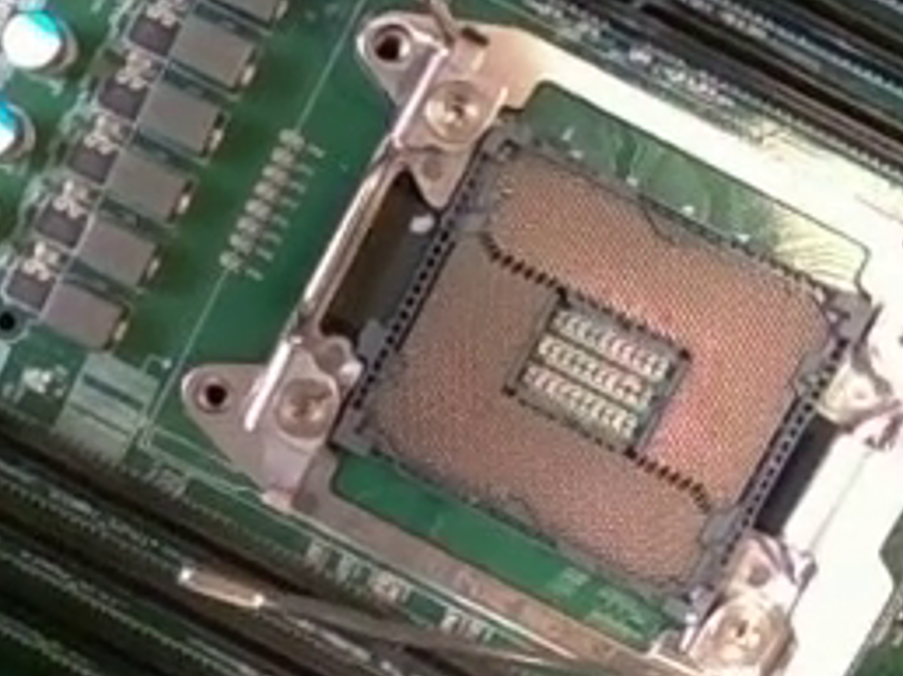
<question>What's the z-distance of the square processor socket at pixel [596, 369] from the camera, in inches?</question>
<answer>around 7.8 inches</answer>
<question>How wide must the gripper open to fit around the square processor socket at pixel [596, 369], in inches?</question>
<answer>around 2.3 inches</answer>
